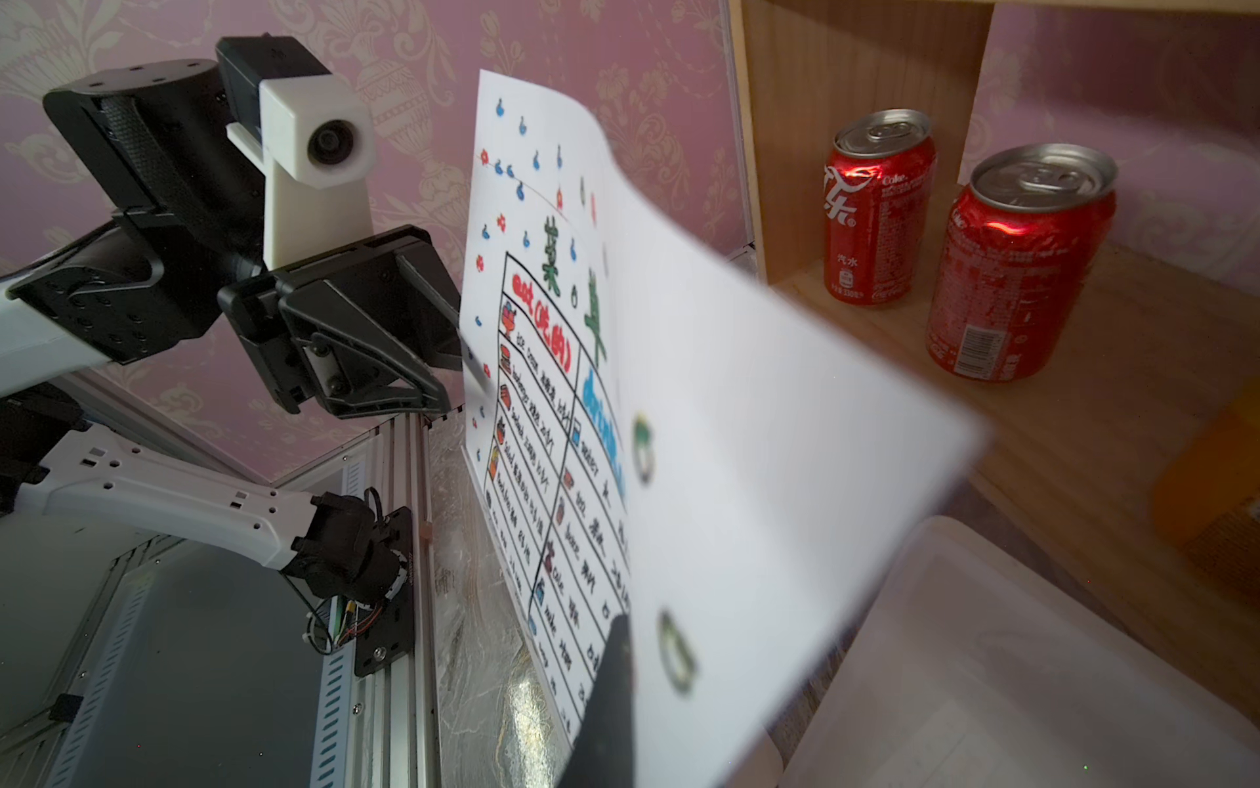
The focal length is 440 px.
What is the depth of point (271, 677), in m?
0.551
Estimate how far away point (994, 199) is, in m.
0.214
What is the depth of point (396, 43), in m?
0.530
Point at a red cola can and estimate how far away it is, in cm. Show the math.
Position in the image: (881, 165)
Edges: (825, 196), (925, 215)
Size in pixels = √((925 - 825)² + (215 - 196)²) = 102 px
Actual size ≈ 6.4 cm
Depth = focal length · actual size / size in pixels = 440 · 6.4 / 102 = 27.6 cm
